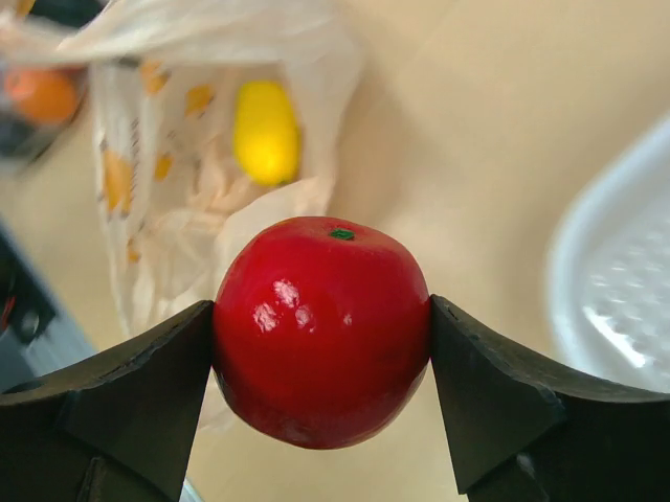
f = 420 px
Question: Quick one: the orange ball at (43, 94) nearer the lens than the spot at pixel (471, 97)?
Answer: No.

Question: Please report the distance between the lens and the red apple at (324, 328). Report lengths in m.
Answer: Somewhere near 0.11 metres.

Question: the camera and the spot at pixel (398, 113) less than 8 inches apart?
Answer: No.

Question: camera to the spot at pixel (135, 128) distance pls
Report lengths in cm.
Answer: Its depth is about 31 centimetres.

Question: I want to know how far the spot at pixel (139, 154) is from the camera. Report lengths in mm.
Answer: Roughly 324 millimetres.

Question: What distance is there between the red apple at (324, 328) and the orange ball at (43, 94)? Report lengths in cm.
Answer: Around 60 centimetres.

